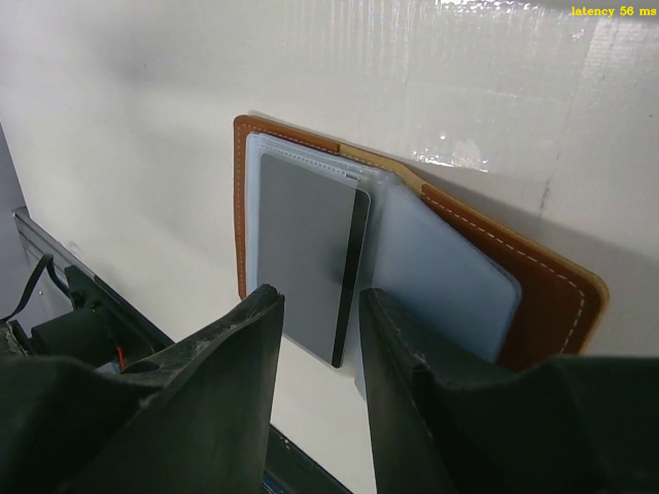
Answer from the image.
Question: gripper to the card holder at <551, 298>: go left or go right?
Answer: right

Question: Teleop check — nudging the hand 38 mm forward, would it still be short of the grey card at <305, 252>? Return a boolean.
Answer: False

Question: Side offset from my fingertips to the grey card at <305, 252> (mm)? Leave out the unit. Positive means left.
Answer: 7

